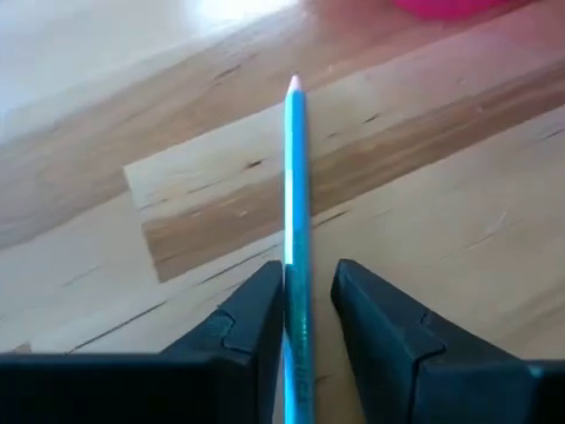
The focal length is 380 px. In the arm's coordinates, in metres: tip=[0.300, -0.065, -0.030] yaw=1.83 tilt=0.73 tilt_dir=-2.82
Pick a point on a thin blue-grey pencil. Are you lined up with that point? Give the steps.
Thin blue-grey pencil: at (294, 212)
Where the gripper would land if lowered straight down: (318, 281)
Offset right in the image ≈ -0.005 m
Offset up in the image ≈ 0.012 m
Image right, in the arm's axes = (cos(yaw), sin(yaw)) = (cos(1.83), sin(1.83)) = (-0.256, 0.967)
Image up, in the arm's axes = (-sin(yaw), cos(yaw)) = (-0.967, -0.256)
Move = offset right × image right + offset up × image up = -0.005 × (-0.256, 0.967) + 0.012 × (-0.967, -0.256) = (-0.010, -0.008) m
Goal = tip + move = (0.300, -0.065) + (-0.010, -0.008) = (0.290, -0.073) m
Length of the move = √((-0.010)² + (-0.008)²) = 0.013 m
Lined up (within 0.02 m)? 0.013 < 0.02, so yes
